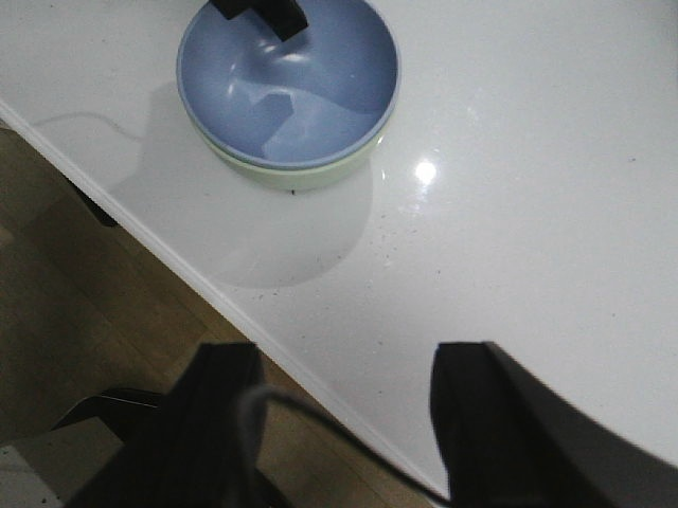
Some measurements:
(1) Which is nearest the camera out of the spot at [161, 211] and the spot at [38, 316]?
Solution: The spot at [161, 211].
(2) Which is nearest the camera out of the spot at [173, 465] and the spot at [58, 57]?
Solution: The spot at [173, 465].
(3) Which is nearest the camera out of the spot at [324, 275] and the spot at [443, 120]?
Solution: The spot at [324, 275].
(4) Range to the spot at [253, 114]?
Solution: Roughly 36.8 centimeters.
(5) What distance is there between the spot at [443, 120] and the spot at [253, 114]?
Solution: Roughly 13.9 centimeters.
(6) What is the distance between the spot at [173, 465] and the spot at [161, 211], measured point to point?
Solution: Roughly 29.9 centimeters.
